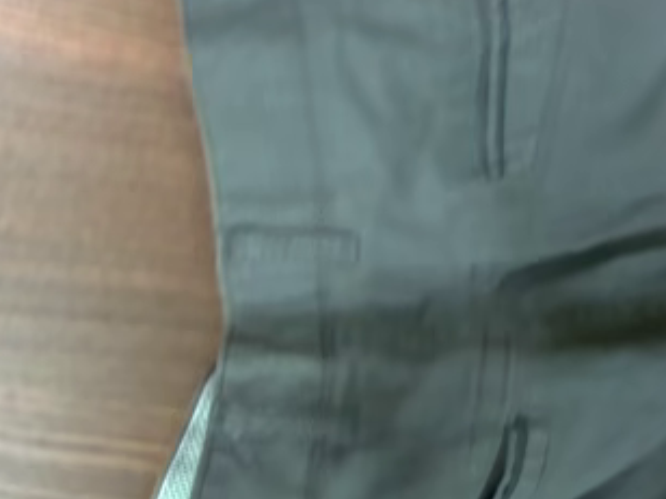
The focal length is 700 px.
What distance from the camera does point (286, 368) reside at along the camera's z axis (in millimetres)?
272

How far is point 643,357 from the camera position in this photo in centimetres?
29.5

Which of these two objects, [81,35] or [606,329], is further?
[606,329]

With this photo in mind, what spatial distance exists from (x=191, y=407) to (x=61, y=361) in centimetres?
5.1

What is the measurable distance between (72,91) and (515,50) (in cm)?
15.5

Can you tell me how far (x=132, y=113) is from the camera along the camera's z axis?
242 millimetres

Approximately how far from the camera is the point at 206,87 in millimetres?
244

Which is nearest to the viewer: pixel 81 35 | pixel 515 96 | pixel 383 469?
pixel 81 35

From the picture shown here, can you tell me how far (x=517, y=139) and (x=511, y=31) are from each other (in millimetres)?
38

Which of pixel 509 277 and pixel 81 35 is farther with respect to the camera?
pixel 509 277

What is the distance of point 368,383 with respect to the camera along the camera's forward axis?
279mm

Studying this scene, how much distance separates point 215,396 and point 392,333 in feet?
0.24

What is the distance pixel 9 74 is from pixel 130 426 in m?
0.13

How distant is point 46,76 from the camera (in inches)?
9.28

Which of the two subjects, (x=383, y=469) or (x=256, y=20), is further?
(x=383, y=469)

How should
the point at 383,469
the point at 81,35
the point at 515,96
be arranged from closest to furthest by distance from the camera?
the point at 81,35 < the point at 515,96 < the point at 383,469

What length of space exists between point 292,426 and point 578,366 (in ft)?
0.40

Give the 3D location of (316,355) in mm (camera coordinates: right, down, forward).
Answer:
(-6, 42, 273)

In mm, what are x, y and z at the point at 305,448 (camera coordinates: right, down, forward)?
(-11, 81, 282)

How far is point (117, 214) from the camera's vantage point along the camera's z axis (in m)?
0.25

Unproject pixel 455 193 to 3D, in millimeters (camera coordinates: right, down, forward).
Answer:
(46, -21, 266)

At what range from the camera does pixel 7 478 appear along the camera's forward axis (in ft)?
0.87

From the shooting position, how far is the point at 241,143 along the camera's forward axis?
250 mm
